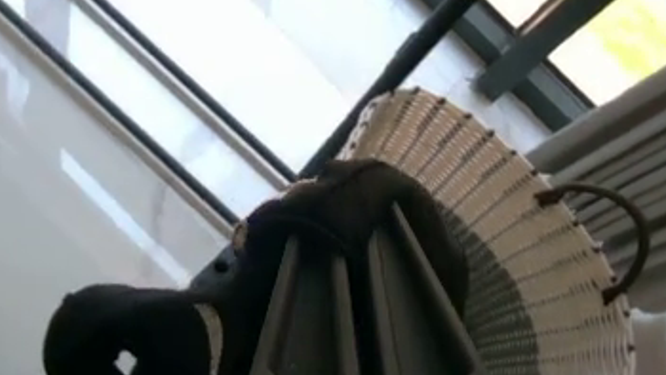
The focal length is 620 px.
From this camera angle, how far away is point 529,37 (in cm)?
128.0

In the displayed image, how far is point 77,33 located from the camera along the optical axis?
3.503ft

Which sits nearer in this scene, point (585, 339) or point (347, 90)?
point (585, 339)

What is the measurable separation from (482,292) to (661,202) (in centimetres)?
49.4

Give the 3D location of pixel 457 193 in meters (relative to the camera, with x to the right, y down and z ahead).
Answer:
(0.163, 0.009, 0.823)

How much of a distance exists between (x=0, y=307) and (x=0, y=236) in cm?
10.7

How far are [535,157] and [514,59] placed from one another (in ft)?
0.686

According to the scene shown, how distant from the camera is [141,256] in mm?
965

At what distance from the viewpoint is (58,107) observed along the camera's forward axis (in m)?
0.999

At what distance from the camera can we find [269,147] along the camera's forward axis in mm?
1148

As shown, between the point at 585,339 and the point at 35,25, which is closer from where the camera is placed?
the point at 585,339

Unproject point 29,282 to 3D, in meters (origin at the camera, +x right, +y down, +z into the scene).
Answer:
(-0.450, 0.141, 0.877)

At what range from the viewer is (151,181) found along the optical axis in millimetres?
1020

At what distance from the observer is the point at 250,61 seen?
3.945 feet

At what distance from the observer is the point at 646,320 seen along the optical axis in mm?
1331

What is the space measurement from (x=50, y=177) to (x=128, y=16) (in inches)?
14.00

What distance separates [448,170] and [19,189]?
64.4 cm

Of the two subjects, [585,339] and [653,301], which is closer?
[585,339]

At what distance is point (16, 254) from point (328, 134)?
0.603 metres

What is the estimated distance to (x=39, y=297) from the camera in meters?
0.874

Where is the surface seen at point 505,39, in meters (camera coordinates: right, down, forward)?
(0.391, -0.337, 1.446)
